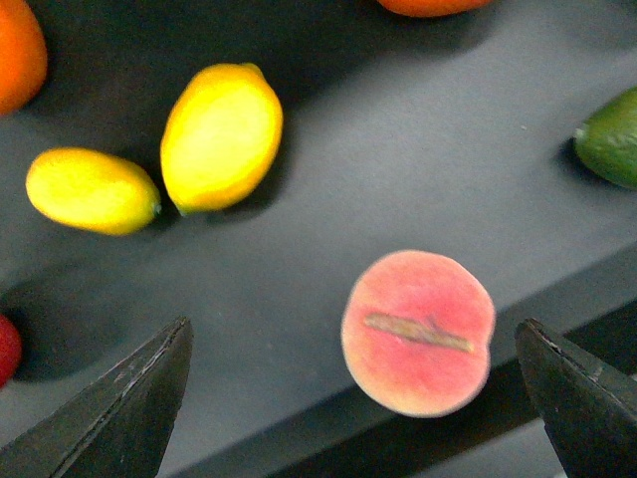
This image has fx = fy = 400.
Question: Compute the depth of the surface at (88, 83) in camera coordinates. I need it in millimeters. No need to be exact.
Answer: Around 296 millimetres

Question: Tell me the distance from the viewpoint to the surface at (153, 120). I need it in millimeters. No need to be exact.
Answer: Around 286 millimetres

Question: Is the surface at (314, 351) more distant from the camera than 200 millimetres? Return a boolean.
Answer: True

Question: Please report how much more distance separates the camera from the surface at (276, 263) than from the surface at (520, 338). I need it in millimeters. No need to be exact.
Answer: Around 166 millimetres

